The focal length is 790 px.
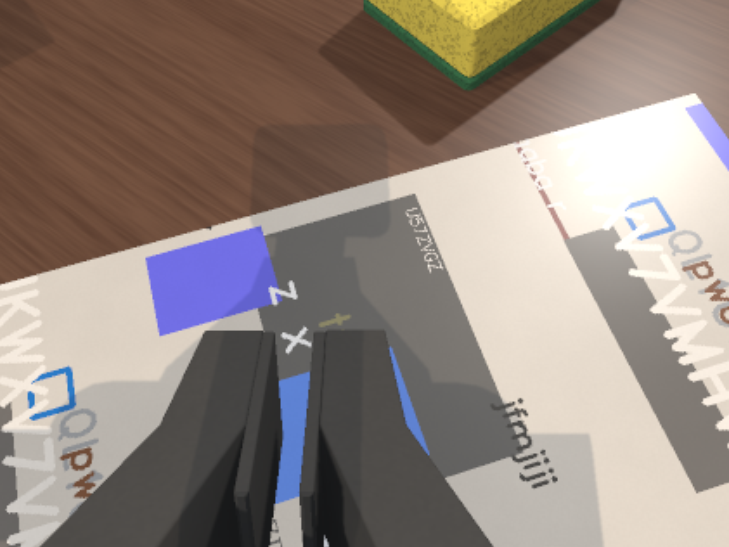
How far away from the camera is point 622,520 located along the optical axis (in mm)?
204

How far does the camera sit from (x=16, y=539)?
0.683 ft

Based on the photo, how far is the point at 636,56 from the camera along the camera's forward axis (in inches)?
11.08

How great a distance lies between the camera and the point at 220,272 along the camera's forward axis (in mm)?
244

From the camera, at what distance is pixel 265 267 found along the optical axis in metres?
0.24

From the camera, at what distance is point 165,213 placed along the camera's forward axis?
0.26 meters

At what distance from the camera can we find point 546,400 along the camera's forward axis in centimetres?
22.0

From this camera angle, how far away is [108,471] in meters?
0.22

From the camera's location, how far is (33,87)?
0.940 feet
